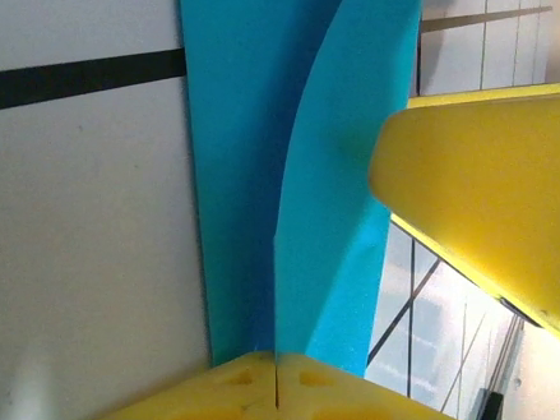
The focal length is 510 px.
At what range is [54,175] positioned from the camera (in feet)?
0.197

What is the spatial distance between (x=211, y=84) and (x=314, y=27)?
1.22 inches

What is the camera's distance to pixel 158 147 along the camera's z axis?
0.074 metres

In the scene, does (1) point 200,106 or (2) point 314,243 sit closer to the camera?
(1) point 200,106

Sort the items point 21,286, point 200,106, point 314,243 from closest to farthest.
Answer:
point 21,286 → point 200,106 → point 314,243

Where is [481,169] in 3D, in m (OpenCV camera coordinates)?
(0.029, -0.006, 0.074)

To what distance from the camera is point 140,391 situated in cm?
7.9

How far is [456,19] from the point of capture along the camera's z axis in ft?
0.654

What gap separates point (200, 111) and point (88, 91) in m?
0.020

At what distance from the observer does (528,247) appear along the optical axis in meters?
0.070

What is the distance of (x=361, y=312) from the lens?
4.77 inches

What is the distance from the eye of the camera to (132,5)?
0.217 feet

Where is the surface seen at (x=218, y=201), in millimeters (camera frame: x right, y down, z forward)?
(-10, -2, 86)

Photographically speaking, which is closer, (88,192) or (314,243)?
(88,192)

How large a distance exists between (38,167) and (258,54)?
0.143 ft

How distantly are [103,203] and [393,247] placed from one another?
4.80 inches

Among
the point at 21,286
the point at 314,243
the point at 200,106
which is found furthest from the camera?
the point at 314,243

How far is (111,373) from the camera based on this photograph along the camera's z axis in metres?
0.073

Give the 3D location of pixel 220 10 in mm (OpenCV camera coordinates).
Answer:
(-9, -31, 78)

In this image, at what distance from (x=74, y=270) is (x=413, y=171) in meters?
0.052

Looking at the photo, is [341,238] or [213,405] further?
[341,238]

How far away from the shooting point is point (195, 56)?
0.249 ft

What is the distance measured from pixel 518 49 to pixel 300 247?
303 mm
